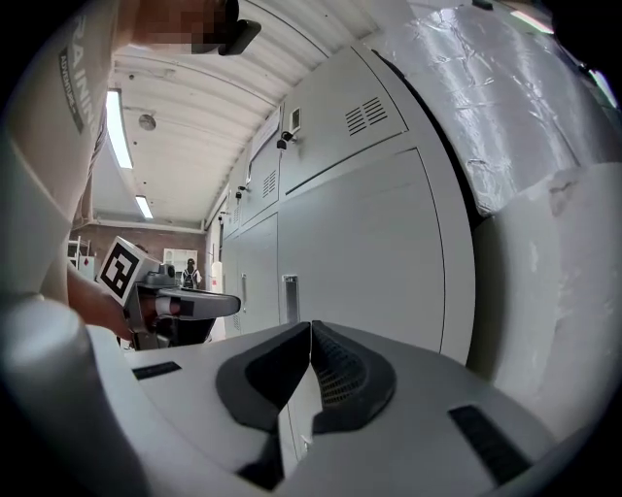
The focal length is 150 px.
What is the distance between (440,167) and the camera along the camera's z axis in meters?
0.116

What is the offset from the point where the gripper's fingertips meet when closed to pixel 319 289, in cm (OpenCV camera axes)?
(1.8, 1.2, 12.3)

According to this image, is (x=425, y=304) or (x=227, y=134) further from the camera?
(x=227, y=134)

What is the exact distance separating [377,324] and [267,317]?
10.87 inches

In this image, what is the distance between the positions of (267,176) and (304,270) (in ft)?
1.015

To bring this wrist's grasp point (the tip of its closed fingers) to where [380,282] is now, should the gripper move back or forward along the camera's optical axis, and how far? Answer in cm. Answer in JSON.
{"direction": "forward", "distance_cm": 5.6}

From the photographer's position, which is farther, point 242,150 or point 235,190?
point 242,150

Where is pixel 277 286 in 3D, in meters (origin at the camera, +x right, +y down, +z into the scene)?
(-0.077, 0.084, 0.316)

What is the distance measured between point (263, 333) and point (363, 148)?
249 mm

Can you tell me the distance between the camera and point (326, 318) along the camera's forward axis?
216 mm

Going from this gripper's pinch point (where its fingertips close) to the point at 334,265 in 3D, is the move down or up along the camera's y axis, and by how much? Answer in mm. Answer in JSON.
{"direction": "up", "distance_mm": 29}

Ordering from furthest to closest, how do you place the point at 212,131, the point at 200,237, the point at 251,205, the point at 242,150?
1. the point at 200,237
2. the point at 242,150
3. the point at 212,131
4. the point at 251,205

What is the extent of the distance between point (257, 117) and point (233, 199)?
1456 mm

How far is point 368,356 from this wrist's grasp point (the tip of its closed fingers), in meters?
0.058

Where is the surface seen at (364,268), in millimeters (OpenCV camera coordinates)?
(66, 25, 178)

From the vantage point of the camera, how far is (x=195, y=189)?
7.932 feet

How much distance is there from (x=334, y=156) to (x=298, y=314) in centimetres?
28.6

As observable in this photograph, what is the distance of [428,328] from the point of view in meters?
0.119

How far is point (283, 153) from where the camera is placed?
0.345 metres

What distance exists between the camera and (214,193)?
272.5 cm

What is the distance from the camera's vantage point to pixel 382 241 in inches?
6.48

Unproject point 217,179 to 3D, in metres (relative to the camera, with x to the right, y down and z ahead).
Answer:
(-1.745, -1.284, 2.281)

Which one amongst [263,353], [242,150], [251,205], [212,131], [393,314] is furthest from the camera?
[242,150]

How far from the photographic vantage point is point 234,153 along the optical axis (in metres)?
1.797

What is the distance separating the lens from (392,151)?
15.5cm

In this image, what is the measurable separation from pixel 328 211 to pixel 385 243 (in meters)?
0.104

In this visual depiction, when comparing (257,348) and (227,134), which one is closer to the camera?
(257,348)
